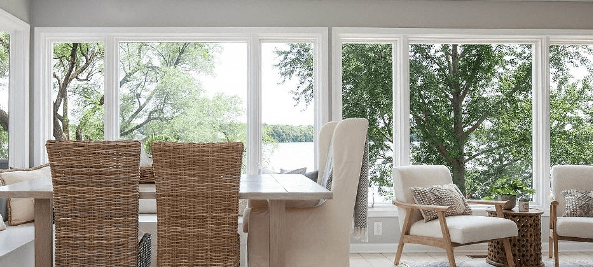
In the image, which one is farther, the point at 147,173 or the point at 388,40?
the point at 388,40

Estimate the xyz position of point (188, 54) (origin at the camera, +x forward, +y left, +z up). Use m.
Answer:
(5.13, 1.01, 0.74)

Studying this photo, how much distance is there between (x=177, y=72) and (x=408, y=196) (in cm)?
241

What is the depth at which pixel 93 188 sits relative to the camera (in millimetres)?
2720

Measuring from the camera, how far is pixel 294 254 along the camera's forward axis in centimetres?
328

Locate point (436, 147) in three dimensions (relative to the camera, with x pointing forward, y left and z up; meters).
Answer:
(5.23, -1.36, -0.13)

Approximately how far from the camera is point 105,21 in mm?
5055

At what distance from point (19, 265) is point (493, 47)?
441cm

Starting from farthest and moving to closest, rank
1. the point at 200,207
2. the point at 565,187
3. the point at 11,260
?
the point at 565,187, the point at 11,260, the point at 200,207

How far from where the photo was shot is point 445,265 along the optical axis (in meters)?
4.49

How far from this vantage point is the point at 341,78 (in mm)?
5087

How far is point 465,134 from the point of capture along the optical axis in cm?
521

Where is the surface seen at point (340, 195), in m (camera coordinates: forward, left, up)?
(3.31, -0.27, -0.38)

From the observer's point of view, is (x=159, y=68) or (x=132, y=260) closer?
(x=132, y=260)

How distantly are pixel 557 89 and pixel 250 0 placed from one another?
10.2 ft

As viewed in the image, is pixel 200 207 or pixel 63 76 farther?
pixel 63 76

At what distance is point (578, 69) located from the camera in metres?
5.31

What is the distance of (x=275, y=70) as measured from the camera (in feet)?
17.0

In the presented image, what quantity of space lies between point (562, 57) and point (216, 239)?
4123mm

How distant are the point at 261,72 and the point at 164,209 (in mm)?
2580

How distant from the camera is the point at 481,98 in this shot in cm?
521

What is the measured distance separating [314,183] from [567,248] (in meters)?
3.15

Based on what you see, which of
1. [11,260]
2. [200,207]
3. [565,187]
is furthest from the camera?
[565,187]
